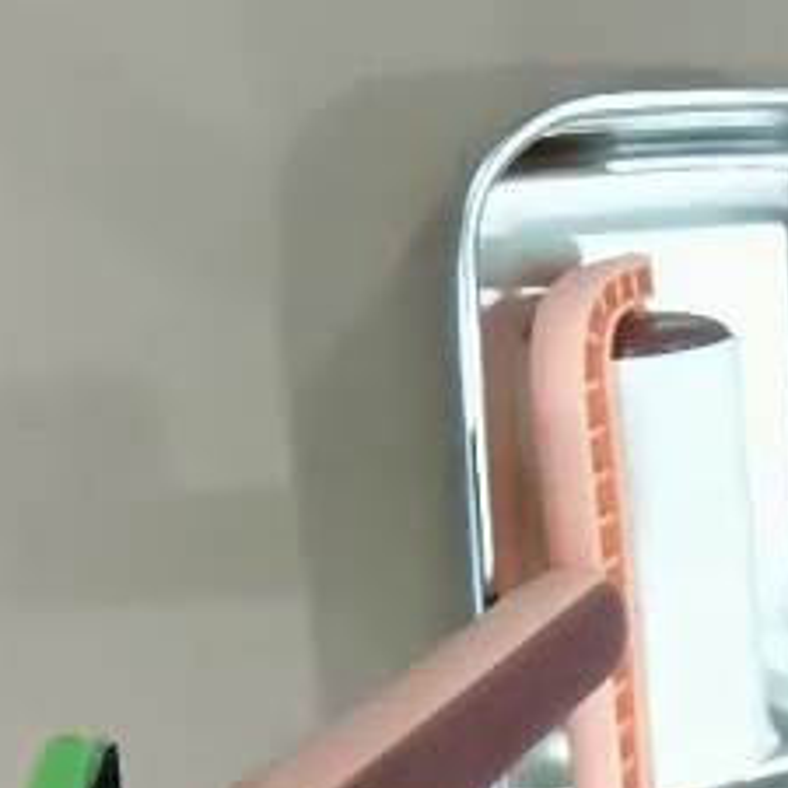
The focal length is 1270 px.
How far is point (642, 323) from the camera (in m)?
0.268
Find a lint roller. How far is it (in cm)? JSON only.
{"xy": [555, 642], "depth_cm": 21.7}
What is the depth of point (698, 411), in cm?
26.1
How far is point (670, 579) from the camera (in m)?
0.265
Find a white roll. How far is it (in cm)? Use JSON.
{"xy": [681, 408], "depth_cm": 26.0}
